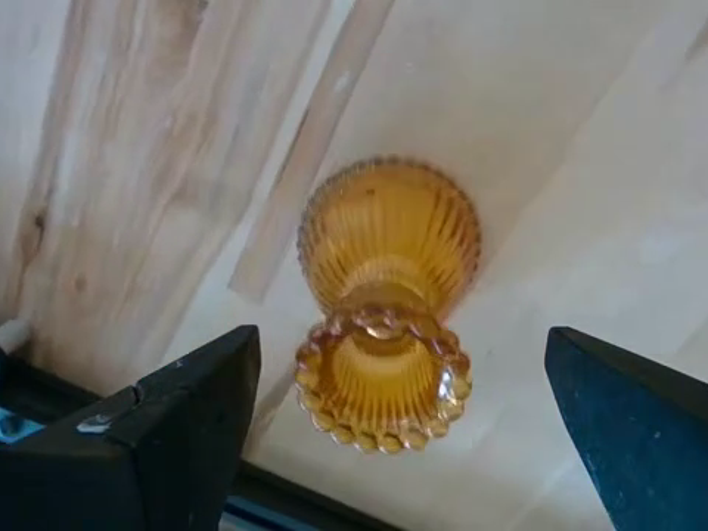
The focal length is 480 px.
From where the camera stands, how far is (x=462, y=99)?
164 millimetres

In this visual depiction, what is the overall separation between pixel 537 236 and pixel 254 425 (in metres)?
0.148

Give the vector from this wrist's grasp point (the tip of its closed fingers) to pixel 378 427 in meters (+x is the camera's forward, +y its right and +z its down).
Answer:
(0.004, -0.005, 0.018)

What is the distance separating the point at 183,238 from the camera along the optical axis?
0.612ft

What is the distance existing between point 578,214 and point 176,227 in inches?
6.01

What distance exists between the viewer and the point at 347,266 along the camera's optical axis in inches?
5.86

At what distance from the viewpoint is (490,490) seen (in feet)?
0.749

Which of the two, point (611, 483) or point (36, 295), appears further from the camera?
point (36, 295)

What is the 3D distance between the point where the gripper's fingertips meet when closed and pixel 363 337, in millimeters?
14

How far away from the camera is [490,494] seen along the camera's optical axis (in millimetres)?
229

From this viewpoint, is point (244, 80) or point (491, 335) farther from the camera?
point (491, 335)

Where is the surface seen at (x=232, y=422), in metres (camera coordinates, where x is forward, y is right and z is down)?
(0.090, -0.023, 0.030)

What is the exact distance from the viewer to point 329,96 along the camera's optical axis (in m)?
0.165

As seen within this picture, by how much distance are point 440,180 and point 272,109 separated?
0.064 metres

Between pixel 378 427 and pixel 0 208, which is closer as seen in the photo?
pixel 378 427

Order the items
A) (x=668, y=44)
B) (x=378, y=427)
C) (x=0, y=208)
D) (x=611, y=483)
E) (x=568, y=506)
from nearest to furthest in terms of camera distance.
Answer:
(x=611, y=483)
(x=378, y=427)
(x=668, y=44)
(x=0, y=208)
(x=568, y=506)

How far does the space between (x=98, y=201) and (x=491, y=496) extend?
0.219 m

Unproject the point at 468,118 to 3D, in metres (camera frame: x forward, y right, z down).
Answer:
(0.166, 0.040, -0.051)

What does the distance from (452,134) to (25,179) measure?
16.0 centimetres

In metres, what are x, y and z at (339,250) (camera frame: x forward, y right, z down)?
(0.154, -0.004, -0.005)

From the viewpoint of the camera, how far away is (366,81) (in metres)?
0.163

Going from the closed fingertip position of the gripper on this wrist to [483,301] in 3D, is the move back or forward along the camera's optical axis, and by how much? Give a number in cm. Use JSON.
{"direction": "forward", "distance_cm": 8.2}

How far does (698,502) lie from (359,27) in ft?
0.496

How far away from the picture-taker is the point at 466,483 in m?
0.227

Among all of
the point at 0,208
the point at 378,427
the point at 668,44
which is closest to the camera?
the point at 378,427

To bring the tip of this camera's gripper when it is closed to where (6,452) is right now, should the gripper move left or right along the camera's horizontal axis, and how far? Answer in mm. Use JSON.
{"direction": "left", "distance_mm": 41}

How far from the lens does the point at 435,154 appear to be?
171 mm
